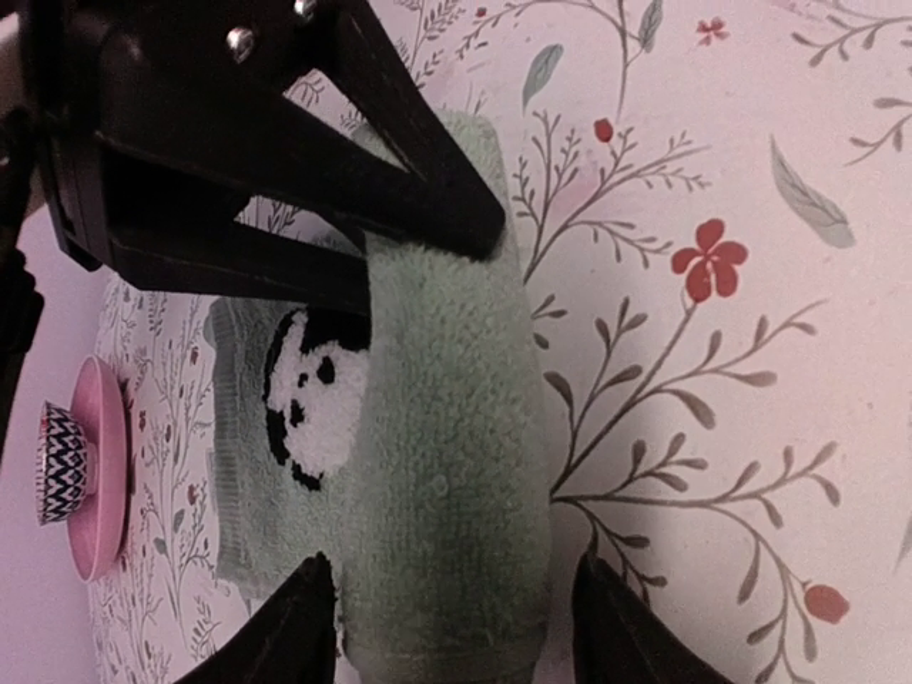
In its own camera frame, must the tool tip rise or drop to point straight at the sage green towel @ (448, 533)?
up
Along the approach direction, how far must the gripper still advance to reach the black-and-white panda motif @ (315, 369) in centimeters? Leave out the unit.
6.3
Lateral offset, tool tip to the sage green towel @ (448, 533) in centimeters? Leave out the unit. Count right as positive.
-0.1
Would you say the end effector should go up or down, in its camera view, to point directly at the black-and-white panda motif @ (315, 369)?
up
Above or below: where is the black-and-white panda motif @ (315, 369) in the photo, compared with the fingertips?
above
